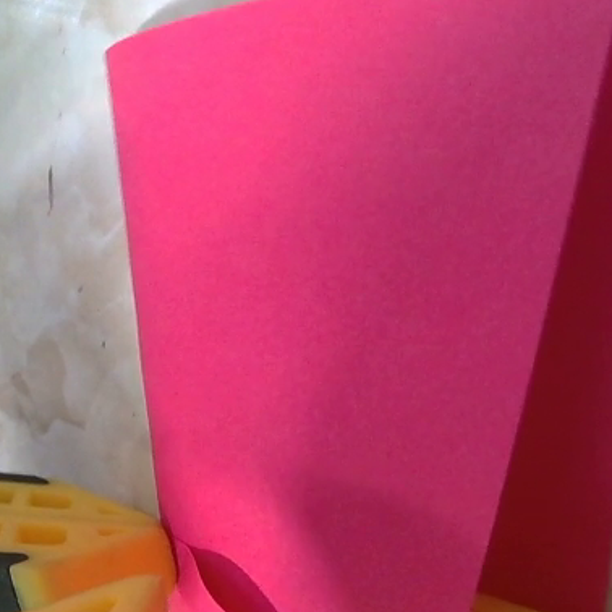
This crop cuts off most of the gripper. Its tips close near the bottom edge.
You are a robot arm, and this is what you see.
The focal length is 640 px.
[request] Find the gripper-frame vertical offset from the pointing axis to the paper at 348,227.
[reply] up: 51 millimeters
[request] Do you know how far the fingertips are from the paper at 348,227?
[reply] approx. 55 millimeters
